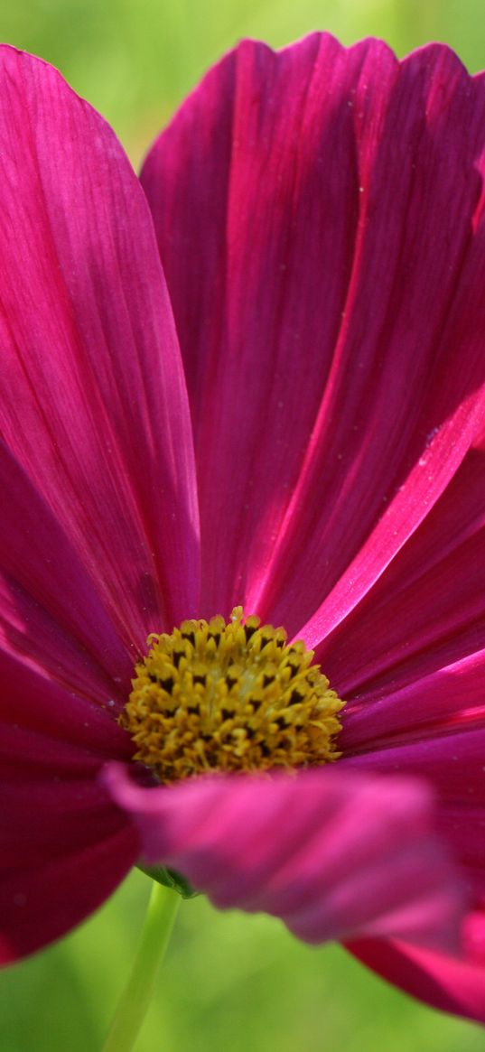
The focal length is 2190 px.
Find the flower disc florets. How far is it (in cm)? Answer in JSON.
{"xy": [230, 702], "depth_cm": 15.7}
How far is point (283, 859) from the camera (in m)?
0.109
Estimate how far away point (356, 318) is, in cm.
17.4
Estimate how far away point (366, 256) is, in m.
0.172
